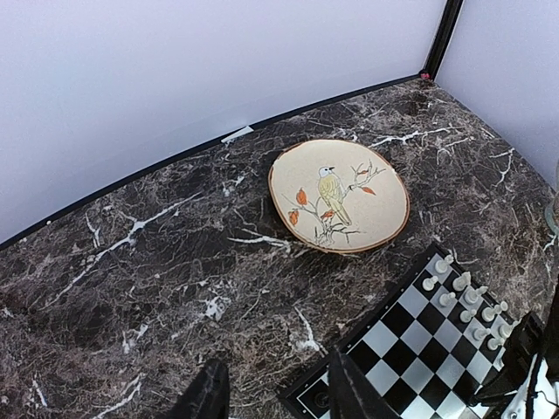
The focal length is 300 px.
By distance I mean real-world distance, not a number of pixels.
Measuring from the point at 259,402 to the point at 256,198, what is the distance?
0.877 feet

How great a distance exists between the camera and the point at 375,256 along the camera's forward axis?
0.376 meters

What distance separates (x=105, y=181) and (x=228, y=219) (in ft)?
0.741

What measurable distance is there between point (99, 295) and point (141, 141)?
24.0 cm

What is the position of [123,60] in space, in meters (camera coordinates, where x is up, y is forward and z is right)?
(0.195, 0.324, -0.193)

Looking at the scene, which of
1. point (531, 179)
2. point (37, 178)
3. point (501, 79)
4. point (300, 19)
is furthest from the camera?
point (501, 79)

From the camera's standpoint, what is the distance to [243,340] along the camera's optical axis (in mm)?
313

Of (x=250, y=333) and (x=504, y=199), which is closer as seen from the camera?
(x=250, y=333)

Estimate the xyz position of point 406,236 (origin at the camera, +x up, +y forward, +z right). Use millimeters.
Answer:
(-37, 392, 189)

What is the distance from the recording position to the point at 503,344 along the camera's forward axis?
0.281 metres

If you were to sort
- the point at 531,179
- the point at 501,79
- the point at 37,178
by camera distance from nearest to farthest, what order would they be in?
the point at 37,178, the point at 531,179, the point at 501,79

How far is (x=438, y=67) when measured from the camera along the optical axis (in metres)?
0.684

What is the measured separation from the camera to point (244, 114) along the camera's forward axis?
51.1cm

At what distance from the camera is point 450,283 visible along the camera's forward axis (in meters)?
0.335

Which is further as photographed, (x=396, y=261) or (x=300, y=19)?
(x=300, y=19)

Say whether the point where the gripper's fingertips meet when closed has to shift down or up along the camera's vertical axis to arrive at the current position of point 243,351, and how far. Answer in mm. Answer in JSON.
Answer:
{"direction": "down", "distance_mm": 101}

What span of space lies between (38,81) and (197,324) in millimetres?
360

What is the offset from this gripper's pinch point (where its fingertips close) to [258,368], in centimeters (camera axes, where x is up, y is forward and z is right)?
(-11.8, 20.3, -1.8)

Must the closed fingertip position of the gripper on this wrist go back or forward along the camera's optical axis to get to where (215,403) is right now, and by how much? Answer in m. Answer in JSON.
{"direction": "back", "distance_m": 0.027}

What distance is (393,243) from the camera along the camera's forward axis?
0.387 metres

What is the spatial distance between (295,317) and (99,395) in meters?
0.255

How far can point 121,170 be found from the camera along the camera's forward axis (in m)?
0.446

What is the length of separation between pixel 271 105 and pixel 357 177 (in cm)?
21.4

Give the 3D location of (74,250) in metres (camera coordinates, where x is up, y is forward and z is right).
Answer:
(-0.058, 0.365, -0.284)

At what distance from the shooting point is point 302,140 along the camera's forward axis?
0.494m

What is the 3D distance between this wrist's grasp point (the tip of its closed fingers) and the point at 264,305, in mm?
251
